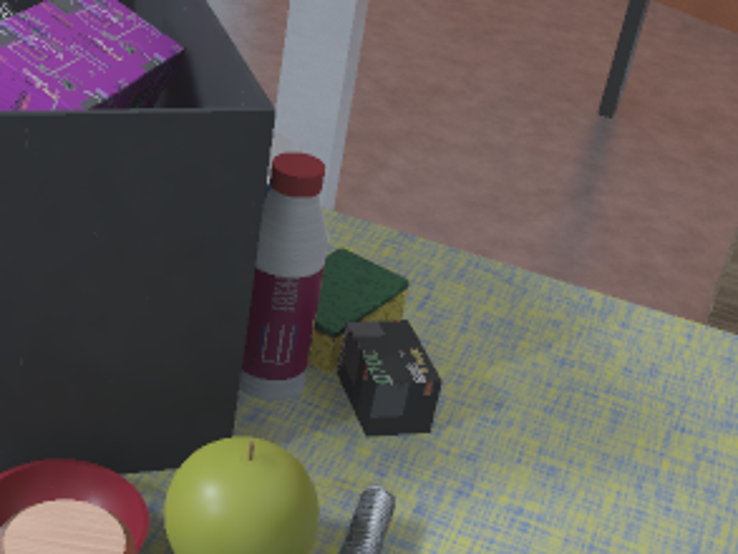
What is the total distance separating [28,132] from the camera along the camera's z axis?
0.584 metres

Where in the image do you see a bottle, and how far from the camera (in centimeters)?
(285,280), 74.8 centimeters

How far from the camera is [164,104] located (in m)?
0.818

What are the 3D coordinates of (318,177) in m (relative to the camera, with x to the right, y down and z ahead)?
(-0.028, -0.055, 0.728)

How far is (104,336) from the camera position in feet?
2.166

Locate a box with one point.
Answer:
(389, 378)

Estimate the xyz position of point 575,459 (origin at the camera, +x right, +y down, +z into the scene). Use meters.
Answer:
(0.122, 0.109, 0.794)

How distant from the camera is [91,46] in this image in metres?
0.691

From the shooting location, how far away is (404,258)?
0.961 metres

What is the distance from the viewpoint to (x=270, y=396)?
2.598ft

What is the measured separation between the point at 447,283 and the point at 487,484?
0.214m

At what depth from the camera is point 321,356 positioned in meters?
0.819

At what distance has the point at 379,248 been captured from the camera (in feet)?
3.174
